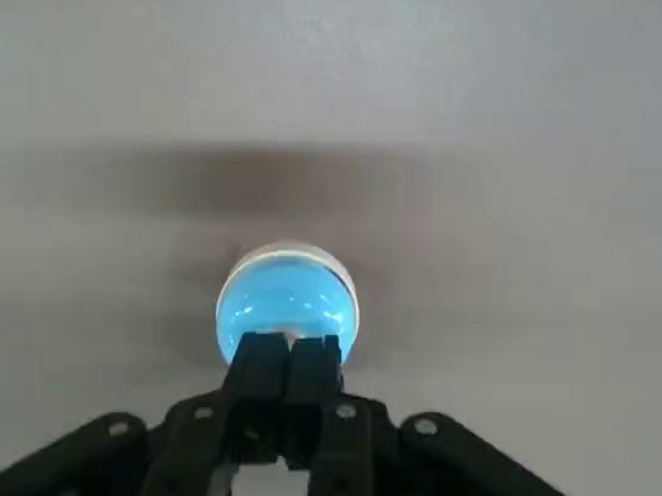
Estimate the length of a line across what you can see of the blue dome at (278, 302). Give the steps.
Real span ≈ 5.9 cm
Endpoints: (216, 303), (357, 301)
Apparent span = √((357 - 216)² + (303 - 301)²) = 141 px
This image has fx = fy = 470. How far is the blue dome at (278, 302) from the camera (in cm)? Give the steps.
Distance = focal length · real span / apparent span = 470 · 5.9 / 141 = 19.7 cm
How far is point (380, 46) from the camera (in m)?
0.192
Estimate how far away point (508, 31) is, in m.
0.191
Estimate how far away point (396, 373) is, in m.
0.224
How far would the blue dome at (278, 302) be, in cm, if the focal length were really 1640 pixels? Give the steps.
Distance = focal length · real span / apparent span = 1640 · 5.9 / 141 = 68.6 cm
